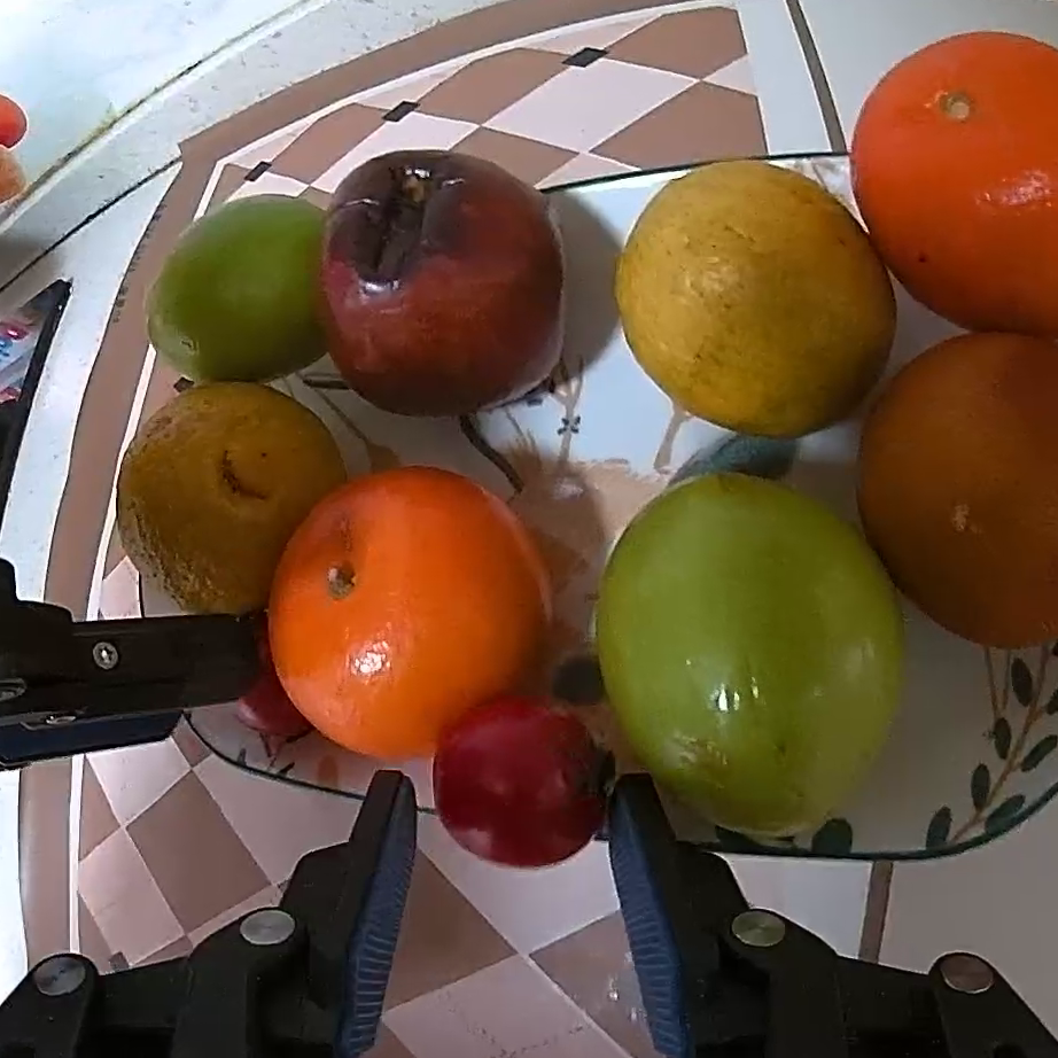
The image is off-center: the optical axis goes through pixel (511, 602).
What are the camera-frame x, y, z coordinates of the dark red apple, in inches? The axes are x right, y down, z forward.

(-0.5, -2.6, 5.1)

